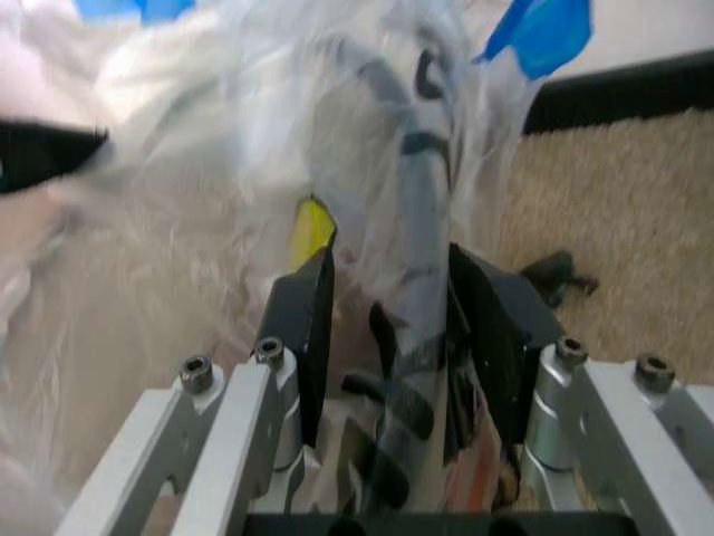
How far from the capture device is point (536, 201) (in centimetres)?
37.5

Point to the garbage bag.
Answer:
(418,225)

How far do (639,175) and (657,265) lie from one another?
0.07m

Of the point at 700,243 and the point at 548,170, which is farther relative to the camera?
the point at 548,170

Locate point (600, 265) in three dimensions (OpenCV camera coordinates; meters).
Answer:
(0.225, -0.004, 0.326)

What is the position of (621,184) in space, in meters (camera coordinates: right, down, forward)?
(0.258, -0.062, 0.344)

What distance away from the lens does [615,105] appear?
357 mm

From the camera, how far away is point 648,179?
335 mm

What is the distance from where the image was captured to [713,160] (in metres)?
0.32

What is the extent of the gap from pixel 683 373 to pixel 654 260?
76 mm

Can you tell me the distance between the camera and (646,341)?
291 mm

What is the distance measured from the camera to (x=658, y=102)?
0.34 metres

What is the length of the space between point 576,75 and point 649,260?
0.15 m

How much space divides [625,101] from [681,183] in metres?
0.08

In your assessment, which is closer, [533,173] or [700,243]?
[700,243]

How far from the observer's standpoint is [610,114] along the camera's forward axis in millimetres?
363

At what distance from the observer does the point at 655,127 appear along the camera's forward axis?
34.8 cm

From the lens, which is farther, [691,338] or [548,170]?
[548,170]
